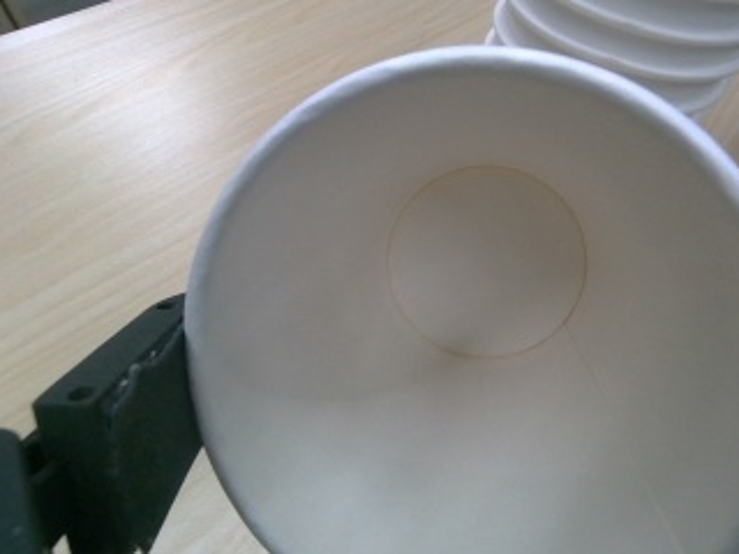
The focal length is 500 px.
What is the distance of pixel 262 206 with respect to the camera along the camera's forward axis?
3.02 inches

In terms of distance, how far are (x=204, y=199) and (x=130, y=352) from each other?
8.54 inches

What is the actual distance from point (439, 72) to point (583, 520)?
0.243 ft

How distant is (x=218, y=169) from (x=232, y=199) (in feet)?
0.760

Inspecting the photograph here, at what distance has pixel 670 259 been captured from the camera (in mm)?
77

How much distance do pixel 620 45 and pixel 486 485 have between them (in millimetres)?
134

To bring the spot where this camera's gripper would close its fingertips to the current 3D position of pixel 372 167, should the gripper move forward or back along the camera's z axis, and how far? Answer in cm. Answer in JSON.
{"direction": "back", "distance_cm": 2.6}

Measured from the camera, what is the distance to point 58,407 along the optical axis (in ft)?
0.205

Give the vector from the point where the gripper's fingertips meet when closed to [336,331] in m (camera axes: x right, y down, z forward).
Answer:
(-0.022, 0.003, -0.014)

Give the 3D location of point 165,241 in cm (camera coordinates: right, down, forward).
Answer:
(-10.3, -1.8, 25.8)

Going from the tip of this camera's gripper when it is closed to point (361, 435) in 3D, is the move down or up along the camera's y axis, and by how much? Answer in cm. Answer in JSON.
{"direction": "down", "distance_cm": 2.3}

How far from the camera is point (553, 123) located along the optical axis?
74mm

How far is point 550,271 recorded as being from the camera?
10.5 centimetres

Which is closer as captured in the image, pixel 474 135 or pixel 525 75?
pixel 525 75

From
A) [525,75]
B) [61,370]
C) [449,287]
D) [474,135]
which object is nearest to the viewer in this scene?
[525,75]

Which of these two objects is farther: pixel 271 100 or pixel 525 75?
pixel 271 100

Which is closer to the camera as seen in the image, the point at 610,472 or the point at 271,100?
the point at 610,472

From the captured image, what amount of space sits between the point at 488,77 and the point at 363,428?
6.6 cm

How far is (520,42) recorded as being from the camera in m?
0.167

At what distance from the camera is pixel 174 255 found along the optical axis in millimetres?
253

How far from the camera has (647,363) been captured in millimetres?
84

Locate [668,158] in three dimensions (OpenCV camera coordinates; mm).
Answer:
(40, -16, 65)

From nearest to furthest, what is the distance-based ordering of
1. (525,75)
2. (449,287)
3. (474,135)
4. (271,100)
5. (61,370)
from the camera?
(525,75)
(474,135)
(449,287)
(61,370)
(271,100)

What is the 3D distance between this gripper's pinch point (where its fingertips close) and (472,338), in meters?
0.011

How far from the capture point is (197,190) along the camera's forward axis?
27.9 cm

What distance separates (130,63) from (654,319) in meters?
0.366

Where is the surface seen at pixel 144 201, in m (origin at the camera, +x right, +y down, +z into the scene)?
(-0.120, -0.040, 0.273)
